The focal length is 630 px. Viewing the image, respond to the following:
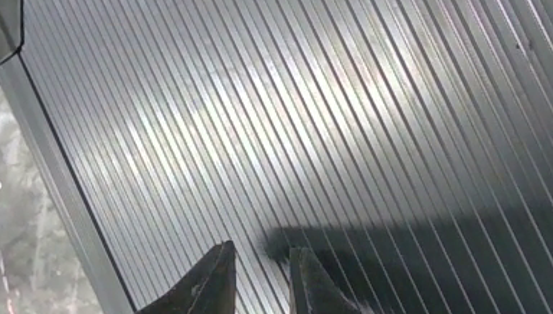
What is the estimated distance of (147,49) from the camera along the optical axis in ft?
0.536

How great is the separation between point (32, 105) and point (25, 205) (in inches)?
6.61

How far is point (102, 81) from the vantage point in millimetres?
171

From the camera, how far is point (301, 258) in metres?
0.132

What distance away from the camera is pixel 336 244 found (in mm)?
146

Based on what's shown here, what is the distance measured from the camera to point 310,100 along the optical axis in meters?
0.145

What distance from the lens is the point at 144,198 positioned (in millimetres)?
171

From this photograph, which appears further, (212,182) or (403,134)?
(212,182)

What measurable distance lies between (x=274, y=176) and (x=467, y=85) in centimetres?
5.0

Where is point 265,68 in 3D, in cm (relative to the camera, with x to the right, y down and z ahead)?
(-0.3, -2.1, 14.9)

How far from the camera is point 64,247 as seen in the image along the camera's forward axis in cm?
32.6

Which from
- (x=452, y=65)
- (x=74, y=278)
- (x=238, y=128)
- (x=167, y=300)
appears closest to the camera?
(x=167, y=300)

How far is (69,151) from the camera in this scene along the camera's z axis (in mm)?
181

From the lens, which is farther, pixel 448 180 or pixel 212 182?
pixel 212 182

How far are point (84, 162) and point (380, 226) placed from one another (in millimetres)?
88

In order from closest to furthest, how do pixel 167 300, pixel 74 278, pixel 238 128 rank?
1. pixel 167 300
2. pixel 238 128
3. pixel 74 278

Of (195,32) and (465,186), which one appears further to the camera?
(195,32)

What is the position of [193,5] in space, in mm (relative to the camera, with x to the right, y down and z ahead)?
(-20, -37, 155)

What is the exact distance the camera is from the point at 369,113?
139 millimetres

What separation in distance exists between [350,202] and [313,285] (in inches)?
1.35

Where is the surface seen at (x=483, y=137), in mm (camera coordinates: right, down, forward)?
(42, -4, 128)

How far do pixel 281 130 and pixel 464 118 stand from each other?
4.3 cm
